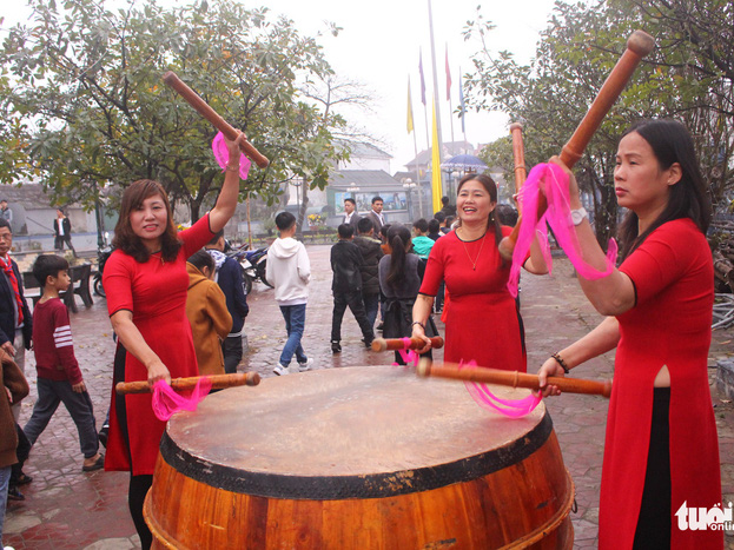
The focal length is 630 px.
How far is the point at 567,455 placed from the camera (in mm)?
4428

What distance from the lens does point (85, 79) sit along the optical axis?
615 centimetres

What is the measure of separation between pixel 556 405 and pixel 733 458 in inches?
62.7

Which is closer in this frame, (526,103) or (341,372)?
(341,372)

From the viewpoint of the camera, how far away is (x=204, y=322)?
4274 millimetres

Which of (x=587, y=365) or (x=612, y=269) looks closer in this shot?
(x=612, y=269)

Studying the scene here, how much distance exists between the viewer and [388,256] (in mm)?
7082

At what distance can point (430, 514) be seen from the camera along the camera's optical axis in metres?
1.68

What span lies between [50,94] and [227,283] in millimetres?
2575

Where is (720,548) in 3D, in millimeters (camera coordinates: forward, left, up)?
(1775, -1011, -782)

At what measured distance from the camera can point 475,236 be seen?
3238 millimetres

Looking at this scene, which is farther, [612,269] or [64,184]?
[64,184]

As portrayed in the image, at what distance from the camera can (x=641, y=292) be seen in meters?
1.62

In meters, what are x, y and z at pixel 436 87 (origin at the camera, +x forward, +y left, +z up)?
(17.63, -1.95, 5.25)

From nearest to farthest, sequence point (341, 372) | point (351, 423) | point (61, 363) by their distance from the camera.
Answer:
point (351, 423) < point (341, 372) < point (61, 363)

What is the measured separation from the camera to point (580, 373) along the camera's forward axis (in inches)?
256

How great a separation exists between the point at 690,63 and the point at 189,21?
194 inches

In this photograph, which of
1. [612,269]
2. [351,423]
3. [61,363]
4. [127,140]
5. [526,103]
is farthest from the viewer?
[526,103]

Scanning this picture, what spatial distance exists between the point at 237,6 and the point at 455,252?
15.1 ft

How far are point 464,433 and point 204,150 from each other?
5.21 metres

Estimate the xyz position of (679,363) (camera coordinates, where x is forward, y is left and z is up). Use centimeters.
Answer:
(171, -86, -24)

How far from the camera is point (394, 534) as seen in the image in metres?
1.66

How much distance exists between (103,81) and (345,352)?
4202 mm
